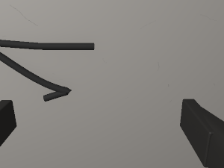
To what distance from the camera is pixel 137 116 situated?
0.683 feet

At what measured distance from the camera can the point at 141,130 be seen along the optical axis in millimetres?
215

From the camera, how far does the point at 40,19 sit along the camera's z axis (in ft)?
0.543

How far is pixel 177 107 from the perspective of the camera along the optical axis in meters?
0.207

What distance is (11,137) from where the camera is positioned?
0.689 ft
